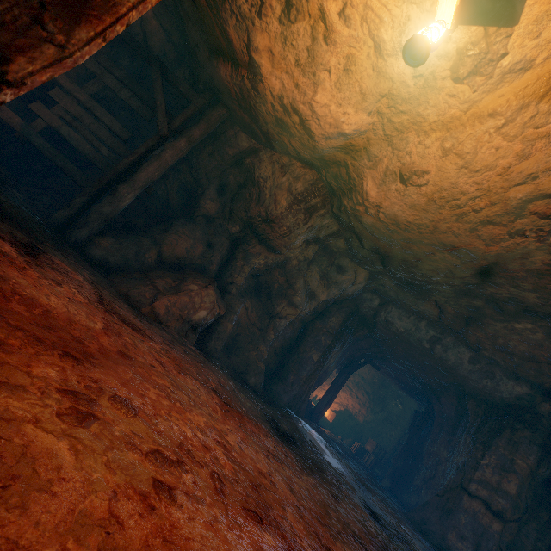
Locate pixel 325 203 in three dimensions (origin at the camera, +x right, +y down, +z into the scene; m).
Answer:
(1.24, -1.80, 6.88)

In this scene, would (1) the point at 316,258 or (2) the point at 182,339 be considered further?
(1) the point at 316,258

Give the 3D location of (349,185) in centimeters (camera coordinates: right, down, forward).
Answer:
(159, -195, 596)

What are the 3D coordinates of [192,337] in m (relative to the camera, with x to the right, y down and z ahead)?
(-1.70, 1.28, 5.64)

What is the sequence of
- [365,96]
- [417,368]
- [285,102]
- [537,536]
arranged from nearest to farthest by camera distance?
[365,96]
[285,102]
[537,536]
[417,368]

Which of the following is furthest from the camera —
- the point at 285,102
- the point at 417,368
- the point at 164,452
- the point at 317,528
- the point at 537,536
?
the point at 417,368

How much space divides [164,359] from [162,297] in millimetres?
2241

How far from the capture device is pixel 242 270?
784cm

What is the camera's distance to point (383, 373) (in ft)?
51.0

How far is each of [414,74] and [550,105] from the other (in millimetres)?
1639

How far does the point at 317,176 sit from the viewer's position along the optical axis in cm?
664

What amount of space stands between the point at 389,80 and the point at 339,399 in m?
17.8

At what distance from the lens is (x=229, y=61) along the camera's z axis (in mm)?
5078

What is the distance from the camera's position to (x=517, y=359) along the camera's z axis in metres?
7.58

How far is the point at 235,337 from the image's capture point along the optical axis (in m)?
7.96

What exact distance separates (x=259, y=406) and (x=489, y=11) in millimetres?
6559

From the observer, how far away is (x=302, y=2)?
371cm

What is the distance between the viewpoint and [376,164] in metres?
5.14

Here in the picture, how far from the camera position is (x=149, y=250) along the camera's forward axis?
622 centimetres

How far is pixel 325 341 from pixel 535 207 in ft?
24.0

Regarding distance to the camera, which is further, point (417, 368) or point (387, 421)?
point (387, 421)

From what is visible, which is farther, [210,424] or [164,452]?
[210,424]

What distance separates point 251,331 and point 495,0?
7685mm
